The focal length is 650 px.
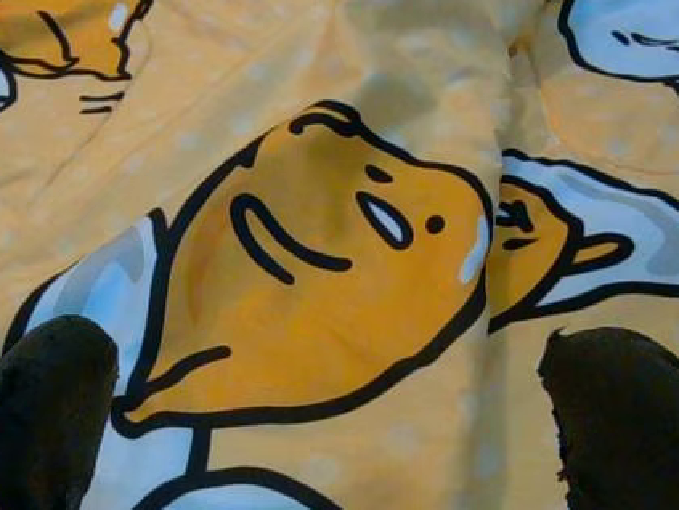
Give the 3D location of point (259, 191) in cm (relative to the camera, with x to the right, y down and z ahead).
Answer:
(-3.1, -2.4, 25.1)

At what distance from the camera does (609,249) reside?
0.850 ft

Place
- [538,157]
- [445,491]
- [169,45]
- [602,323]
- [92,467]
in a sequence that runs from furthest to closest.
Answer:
[169,45] → [538,157] → [602,323] → [445,491] → [92,467]

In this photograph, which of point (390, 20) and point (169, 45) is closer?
point (390, 20)

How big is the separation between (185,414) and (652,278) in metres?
0.177

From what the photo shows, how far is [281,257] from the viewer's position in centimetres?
24.6

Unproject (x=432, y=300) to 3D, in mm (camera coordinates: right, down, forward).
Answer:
(32, 16, 228)

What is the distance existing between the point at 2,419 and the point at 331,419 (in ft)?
0.466

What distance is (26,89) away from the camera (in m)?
0.395

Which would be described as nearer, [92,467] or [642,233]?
[92,467]

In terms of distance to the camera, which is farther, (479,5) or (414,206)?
(479,5)

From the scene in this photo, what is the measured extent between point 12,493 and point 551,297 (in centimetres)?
21.3

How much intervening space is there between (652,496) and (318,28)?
0.284 m

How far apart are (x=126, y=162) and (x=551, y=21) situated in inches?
10.23

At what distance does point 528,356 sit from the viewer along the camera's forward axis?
0.751ft

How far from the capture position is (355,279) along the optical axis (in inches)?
9.49

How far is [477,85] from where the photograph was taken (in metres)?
0.310

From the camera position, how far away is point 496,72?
0.321 m

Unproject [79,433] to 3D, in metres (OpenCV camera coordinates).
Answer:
(-0.035, 0.024, 0.082)

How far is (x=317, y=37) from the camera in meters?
0.318

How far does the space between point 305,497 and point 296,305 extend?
0.235ft

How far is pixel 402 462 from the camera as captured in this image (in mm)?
193

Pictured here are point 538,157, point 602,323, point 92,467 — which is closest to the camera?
point 92,467
